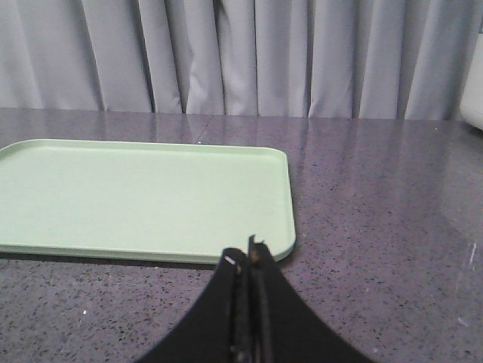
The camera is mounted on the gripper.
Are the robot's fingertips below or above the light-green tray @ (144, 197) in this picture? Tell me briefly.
In the picture, the robot's fingertips are below the light-green tray @ (144, 197).
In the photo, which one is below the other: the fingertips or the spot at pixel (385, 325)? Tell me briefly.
In the photo, the spot at pixel (385, 325) is below the fingertips.
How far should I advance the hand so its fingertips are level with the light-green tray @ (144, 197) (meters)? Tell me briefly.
The light-green tray @ (144, 197): 0.257 metres.
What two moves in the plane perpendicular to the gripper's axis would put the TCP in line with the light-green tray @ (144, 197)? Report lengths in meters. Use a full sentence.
It's 0.104 metres to the left and 0.089 metres down in the gripper's frame.
